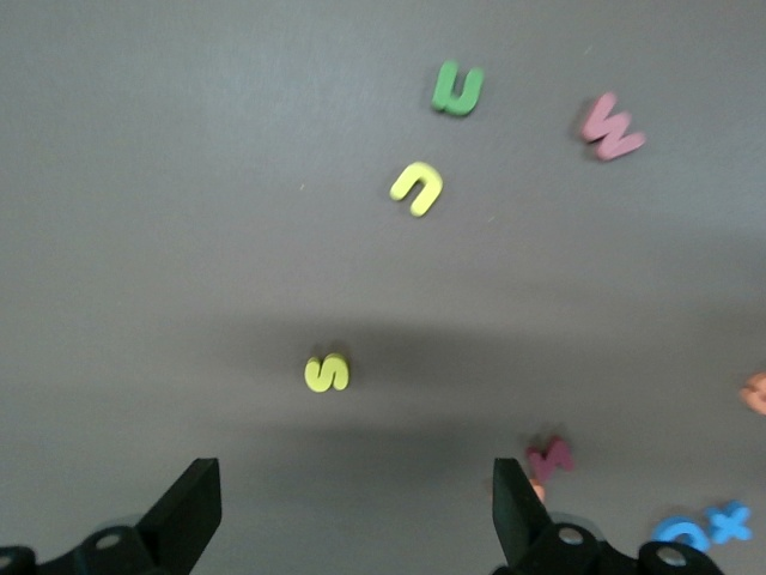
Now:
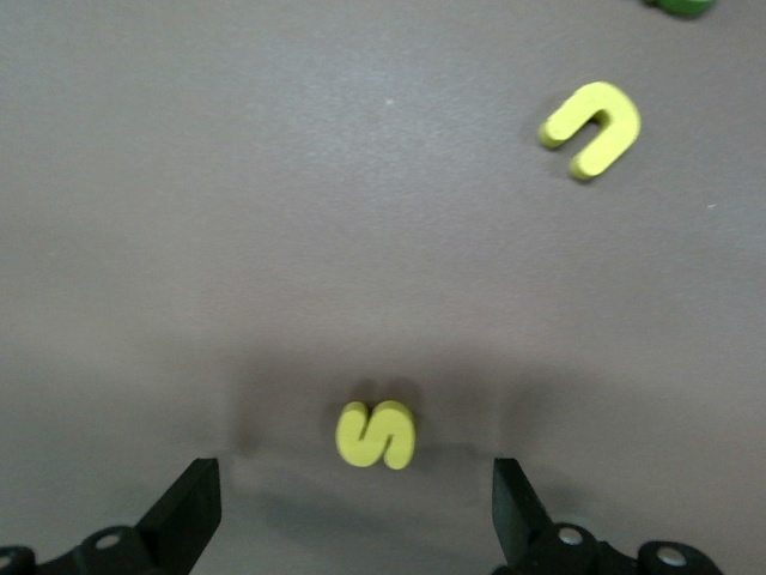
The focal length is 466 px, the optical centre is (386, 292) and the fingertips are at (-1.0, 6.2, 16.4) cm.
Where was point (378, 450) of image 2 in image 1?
[329, 381]
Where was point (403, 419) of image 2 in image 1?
[341, 362]
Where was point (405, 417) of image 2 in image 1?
[341, 360]
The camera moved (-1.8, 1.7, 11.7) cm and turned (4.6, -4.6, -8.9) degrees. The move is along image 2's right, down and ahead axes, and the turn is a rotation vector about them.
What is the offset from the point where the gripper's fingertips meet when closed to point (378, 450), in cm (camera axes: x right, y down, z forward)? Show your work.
Same point in image 1: (329, 381)
Lens distortion: small, but the point shifts too little to triangulate reliably
Estimated depth ≈ 14.8 cm
Right of the camera = (x - centre x) × depth / focal length = (378 - 386) × 14.8 / 466 = -0.3 cm
Down from the camera = (y - centre y) × depth / focal length = (450 - 292) × 14.8 / 466 = 5.0 cm
From the fingertips = (right, down, depth) - fingertips = (-0.3, 5.0, 14.8) - (-1.0, 6.2, 16.4) = (0.7, -1.2, -1.6) cm
Would the fingertips close on that exact spot? maybe
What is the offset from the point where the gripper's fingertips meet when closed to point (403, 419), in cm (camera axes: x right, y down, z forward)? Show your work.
Same point in image 1: (341, 362)
Lens distortion: small
With the camera's turn undone = (341, 362) rotated by (-4.6, 4.6, 8.9) degrees = (365, 395)
Disparity in x = 365 - 403 = -38 px
Pixels from centre = 365 - 386 = -21 px
Depth = (focal length × move right - pixels from centre × move ahead) / disparity = (466 × (-1.8) - (-21) × 11.7) / (-38) = (-838.8 - (-245.7)) / (-38) = -593.1 / (-38) = 15.6 cm
Right of the camera = (x - centre x) × depth / focal length = (403 - 386) × 15.6 / 466 = 0.6 cm
Down from the camera = (y - centre y) × depth / focal length = (419 - 292) × 15.6 / 466 = 4.3 cm
From the fingertips = (right, down, depth) - fingertips = (0.6, 4.3, 15.6) - (-1.0, 6.2, 16.4) = (1.6, -1.9, -0.8) cm
Would the fingertips close on that exact spot? no
